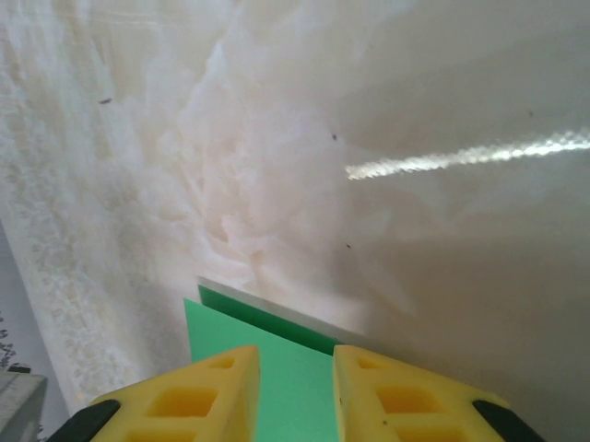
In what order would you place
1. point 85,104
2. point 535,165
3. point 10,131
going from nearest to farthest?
point 535,165, point 85,104, point 10,131

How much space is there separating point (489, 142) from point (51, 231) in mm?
348

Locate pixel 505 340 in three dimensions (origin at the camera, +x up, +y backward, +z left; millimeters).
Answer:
(-23, -71, -42)

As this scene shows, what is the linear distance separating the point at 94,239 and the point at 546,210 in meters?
0.245

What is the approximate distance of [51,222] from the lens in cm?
30.0

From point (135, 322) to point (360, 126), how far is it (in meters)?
0.197

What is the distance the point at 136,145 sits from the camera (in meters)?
0.157

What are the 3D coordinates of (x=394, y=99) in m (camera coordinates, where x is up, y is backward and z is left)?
(0.026, -0.074, -0.020)

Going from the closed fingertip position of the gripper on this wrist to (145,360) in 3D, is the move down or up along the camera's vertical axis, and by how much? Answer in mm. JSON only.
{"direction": "down", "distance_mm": 51}

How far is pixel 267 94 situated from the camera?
9.7cm

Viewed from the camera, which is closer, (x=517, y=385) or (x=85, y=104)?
(x=517, y=385)

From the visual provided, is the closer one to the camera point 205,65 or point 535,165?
point 535,165

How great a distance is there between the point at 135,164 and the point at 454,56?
141mm

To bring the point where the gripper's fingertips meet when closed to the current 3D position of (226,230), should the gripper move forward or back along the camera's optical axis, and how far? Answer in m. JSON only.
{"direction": "forward", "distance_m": 0.034}

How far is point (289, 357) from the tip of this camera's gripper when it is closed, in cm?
2.9

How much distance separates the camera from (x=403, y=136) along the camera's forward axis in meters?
0.075

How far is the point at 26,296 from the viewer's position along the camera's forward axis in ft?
1.831

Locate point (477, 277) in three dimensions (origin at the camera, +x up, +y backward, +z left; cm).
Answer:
(-1.1, -7.2, -3.6)

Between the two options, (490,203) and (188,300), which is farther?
(188,300)

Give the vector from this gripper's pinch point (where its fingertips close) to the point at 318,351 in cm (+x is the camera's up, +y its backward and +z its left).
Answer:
(-0.3, -1.7, -0.6)

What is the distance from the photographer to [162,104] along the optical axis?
5.26 inches

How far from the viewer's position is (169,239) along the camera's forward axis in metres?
0.159

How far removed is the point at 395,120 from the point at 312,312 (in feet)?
0.198

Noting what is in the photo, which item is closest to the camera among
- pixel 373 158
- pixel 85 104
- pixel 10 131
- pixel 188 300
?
pixel 373 158

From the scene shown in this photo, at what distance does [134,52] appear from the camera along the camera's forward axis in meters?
0.137

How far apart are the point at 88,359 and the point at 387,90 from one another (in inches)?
15.11

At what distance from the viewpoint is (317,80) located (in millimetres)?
85
